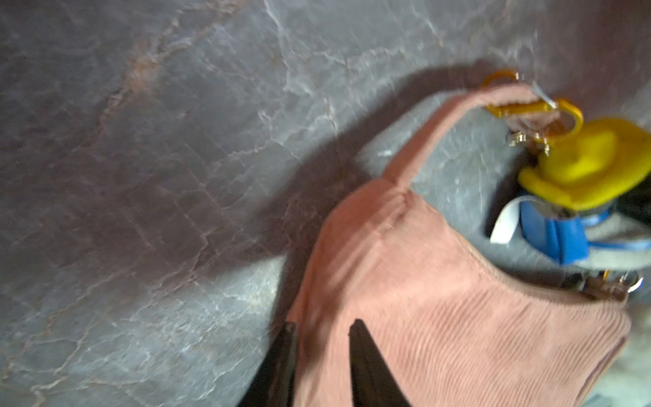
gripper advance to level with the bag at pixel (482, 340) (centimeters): 2.6
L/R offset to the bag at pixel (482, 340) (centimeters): right by 9.7
